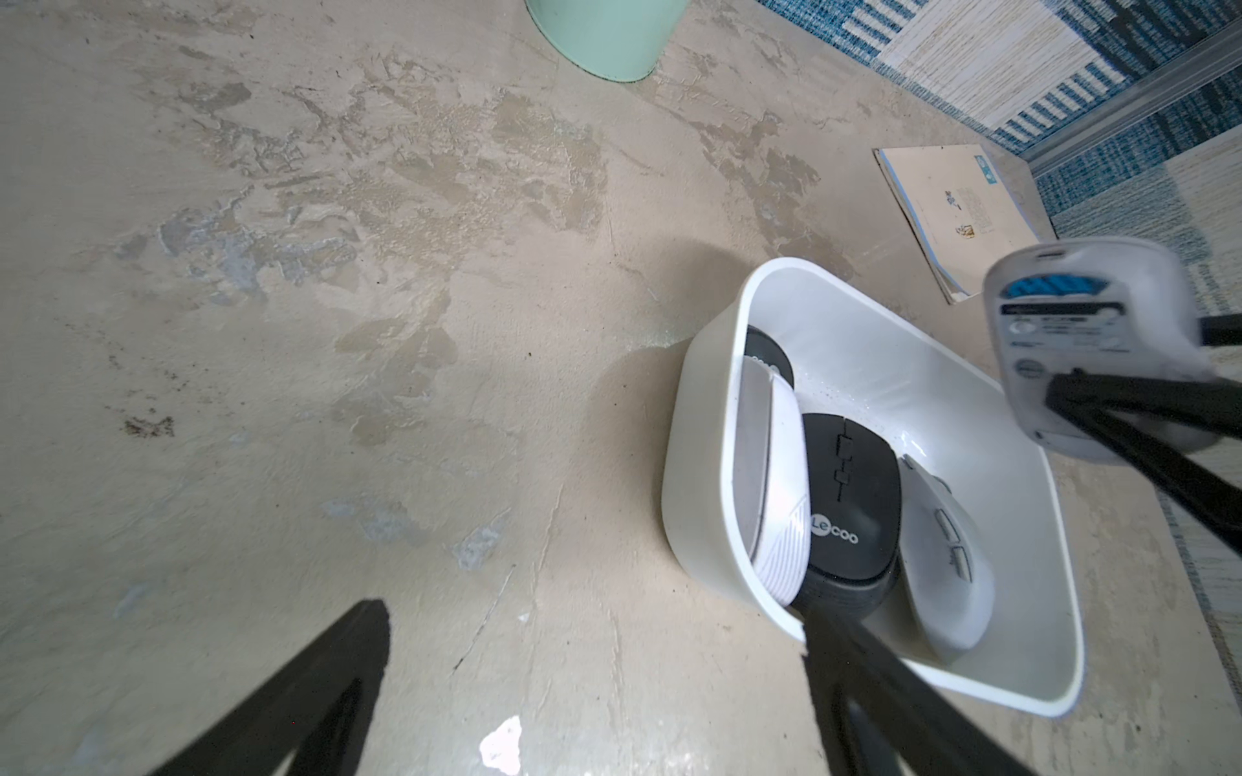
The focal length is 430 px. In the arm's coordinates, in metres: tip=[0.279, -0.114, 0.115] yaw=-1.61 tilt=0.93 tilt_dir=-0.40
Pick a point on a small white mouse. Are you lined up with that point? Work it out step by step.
Small white mouse: pixel (951, 583)
Where the gripper would land if lowered straight down: (500, 595)
Error right in the image ≈ 0.231 m
Error up in the image ≈ 0.000 m
Image right, in the arm's axes = (cos(yaw), sin(yaw)) = (cos(-1.61), sin(-1.61)) = (-0.039, -0.999)
Image up, in the arm's axes = (-sin(yaw), cos(yaw)) = (0.999, -0.039)
Move = error right · image right + error up · image up = 0.231 · (-0.039, -0.999) + 0.000 · (0.999, -0.039) = (-0.009, -0.231) m
New position = tip + move = (0.279, -0.114) + (-0.009, -0.231) = (0.270, -0.345) m
Length of the move = √((-0.009)² + (-0.231)²) = 0.231 m
Lined up (within 0.02 m)? 0.231 ≥ 0.02, so no
